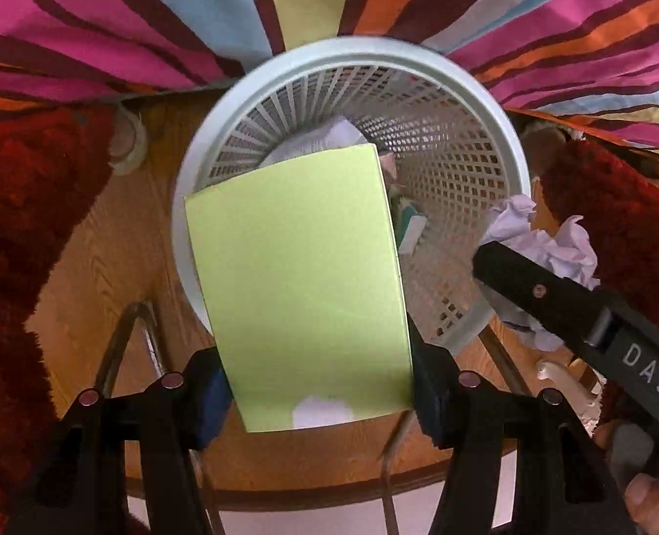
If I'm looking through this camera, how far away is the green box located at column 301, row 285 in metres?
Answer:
About 0.076 metres.
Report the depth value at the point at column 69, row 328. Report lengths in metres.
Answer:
About 0.421 metres.
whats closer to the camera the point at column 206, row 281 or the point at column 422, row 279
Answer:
The point at column 206, row 281.
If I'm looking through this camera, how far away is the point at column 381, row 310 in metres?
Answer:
About 0.078 metres.
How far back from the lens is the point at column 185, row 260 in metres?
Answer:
About 0.166 metres.
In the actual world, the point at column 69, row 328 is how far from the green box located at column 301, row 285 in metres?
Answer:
About 0.625 metres.
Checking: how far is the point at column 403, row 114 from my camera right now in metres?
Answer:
About 0.230 metres.
